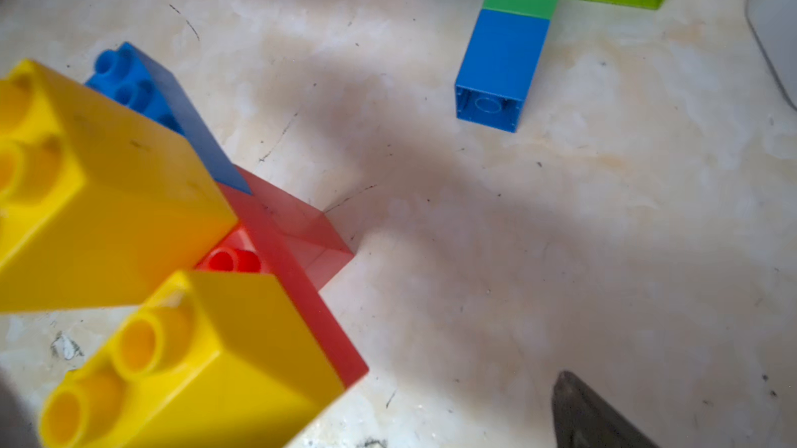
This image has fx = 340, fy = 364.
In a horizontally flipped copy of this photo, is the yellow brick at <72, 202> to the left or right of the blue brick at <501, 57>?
right

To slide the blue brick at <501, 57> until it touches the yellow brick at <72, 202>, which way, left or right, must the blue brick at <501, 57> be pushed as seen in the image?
left

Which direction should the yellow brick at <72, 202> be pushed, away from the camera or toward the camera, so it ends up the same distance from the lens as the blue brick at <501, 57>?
away from the camera

